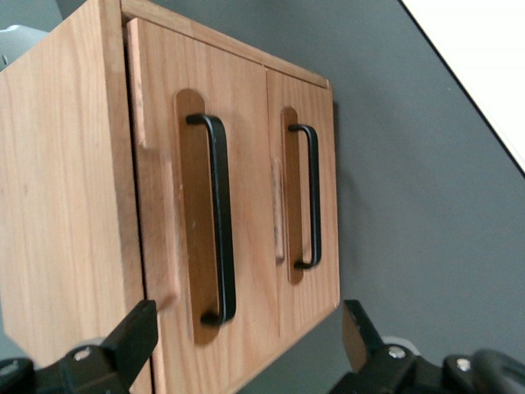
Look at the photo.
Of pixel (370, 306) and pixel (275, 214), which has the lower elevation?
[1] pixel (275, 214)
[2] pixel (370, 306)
2
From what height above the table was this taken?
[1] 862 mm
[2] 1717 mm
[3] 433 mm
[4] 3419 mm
3
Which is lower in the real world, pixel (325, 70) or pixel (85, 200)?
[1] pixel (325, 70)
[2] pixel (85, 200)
1
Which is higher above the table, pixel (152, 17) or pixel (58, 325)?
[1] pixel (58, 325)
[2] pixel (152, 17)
1
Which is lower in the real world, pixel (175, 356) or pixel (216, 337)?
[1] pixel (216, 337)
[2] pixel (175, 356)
1
